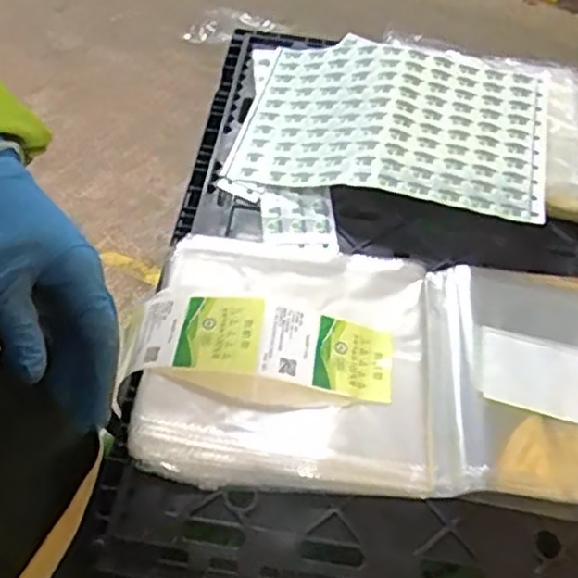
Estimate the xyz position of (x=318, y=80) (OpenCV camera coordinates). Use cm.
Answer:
(2.9, -21.1, 71.7)

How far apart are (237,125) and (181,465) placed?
0.349m

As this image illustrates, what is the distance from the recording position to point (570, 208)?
637mm

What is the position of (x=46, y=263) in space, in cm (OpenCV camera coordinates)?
(-13.0, -1.4, 37.7)

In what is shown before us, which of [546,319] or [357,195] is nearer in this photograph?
[546,319]

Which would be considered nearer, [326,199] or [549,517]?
[549,517]

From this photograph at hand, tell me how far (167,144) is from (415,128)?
1258 mm

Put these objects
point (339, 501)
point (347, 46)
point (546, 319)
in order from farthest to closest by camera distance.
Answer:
point (347, 46), point (546, 319), point (339, 501)

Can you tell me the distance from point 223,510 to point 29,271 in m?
0.208

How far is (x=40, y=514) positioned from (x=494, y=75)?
22.58 inches

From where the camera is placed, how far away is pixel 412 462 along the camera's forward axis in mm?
481

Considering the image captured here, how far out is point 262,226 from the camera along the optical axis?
0.615 m

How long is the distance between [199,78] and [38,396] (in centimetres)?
161.7

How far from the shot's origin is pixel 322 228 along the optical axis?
24.33 inches

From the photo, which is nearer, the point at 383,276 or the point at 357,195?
the point at 383,276

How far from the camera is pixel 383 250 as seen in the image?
1.967 feet

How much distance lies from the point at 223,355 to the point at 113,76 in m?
1.688

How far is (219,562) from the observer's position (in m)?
0.445

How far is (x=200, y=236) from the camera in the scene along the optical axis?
23.07 inches

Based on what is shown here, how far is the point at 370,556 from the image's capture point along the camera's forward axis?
0.453 m

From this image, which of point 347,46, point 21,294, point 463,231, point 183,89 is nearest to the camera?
point 21,294

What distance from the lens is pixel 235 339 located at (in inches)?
20.28

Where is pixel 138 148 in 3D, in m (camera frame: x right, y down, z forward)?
(-0.395, -0.368, 1.848)
